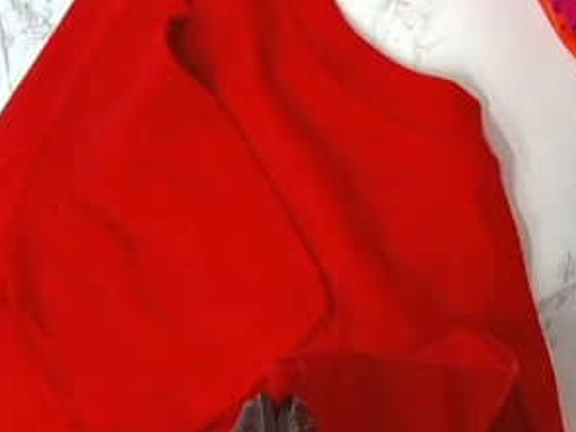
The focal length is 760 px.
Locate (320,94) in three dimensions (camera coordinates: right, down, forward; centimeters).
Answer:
(1.3, -4.9, 32.3)

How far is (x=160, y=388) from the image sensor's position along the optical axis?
1.124ft

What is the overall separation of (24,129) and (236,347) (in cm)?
20.0

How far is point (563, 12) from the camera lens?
0.234 meters

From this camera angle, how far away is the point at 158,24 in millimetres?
374

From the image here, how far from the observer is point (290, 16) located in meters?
0.341

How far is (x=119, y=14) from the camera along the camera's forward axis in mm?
402

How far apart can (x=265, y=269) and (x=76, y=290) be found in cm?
12.0

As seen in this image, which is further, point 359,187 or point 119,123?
point 119,123

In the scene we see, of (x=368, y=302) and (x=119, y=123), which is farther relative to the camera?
(x=119, y=123)

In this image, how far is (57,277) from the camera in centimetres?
39.8

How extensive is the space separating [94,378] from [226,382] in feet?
0.284

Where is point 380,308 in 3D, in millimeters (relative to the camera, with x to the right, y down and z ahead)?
(35, 35, 286)

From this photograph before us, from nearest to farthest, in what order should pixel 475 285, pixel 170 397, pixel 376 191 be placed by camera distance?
pixel 475 285 → pixel 376 191 → pixel 170 397

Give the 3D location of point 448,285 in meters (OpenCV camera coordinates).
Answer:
(0.058, 0.025, 0.276)

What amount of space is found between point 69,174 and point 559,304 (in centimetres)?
26.1

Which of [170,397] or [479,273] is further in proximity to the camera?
[170,397]

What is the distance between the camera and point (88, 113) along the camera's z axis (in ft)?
1.323

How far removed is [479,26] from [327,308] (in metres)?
0.121

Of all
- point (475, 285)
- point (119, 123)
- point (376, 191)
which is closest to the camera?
point (475, 285)

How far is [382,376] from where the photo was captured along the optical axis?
16.7 centimetres

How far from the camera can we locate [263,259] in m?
0.321

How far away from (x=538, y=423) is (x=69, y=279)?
249mm
